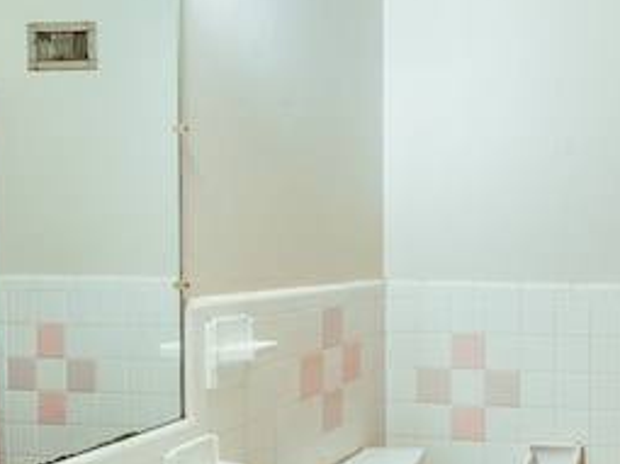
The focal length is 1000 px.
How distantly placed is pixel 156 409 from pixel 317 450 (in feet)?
2.58

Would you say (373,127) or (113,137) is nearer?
(113,137)

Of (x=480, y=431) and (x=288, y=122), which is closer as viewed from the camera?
(x=288, y=122)

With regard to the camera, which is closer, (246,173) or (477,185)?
(246,173)

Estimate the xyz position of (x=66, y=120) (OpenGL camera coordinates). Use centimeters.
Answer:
(-35, 16, -151)

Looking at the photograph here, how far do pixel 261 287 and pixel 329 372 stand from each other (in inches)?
18.3

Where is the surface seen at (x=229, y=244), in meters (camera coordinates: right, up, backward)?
(-0.15, -0.03, -1.93)

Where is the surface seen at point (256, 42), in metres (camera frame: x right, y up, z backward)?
(-0.11, 0.38, -2.08)

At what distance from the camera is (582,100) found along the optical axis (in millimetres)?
2820

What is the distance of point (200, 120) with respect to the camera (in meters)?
1.84

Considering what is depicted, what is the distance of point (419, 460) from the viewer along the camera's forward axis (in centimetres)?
260

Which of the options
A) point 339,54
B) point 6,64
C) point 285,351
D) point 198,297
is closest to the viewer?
point 6,64

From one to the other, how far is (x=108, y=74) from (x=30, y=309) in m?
0.40

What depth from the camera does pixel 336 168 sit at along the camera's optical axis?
2580mm

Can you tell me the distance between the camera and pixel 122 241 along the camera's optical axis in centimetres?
161

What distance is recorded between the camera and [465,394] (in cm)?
288

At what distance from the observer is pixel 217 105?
1.91 metres

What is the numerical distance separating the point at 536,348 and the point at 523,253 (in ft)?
0.90

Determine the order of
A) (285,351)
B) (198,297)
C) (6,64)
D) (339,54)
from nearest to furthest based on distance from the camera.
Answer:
(6,64), (198,297), (285,351), (339,54)

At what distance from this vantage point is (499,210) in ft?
9.45

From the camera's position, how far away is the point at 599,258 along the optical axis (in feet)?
9.15

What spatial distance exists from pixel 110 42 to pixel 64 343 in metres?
0.47

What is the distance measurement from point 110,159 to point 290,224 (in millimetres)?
718
